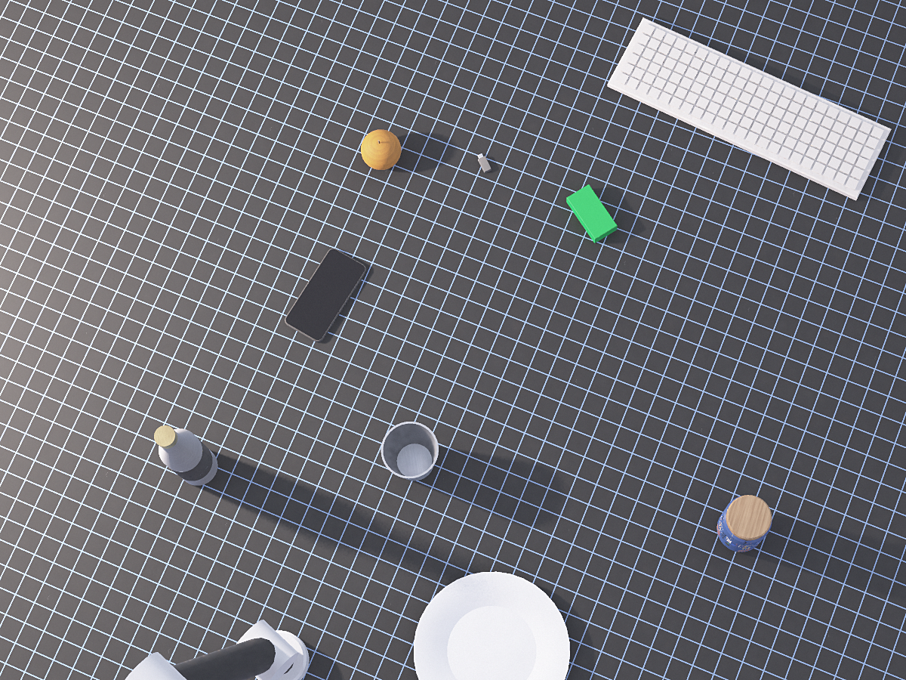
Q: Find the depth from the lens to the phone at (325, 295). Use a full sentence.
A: The distance from the camera to the phone at (325, 295) comes out to 2.58 metres.
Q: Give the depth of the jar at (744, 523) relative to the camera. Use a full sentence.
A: In this image, the depth of the jar at (744, 523) is roughly 2.34 metres.
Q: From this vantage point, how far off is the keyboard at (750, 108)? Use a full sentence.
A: As far as I can tell, the keyboard at (750, 108) is 2.61 metres from the camera.
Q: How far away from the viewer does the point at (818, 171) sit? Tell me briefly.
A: The depth at the point at (818, 171) is 2.58 metres.
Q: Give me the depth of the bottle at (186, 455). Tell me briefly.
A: The bottle at (186, 455) sits 2.37 metres from the camera.
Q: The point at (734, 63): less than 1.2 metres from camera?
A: no
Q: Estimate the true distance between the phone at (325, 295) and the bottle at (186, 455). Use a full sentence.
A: The 3D distance between the phone at (325, 295) and the bottle at (186, 455) comes to 0.37 metres.
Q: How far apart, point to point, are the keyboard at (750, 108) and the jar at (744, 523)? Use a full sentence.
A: From the keyboard at (750, 108) to the jar at (744, 523) it is 0.69 metres.
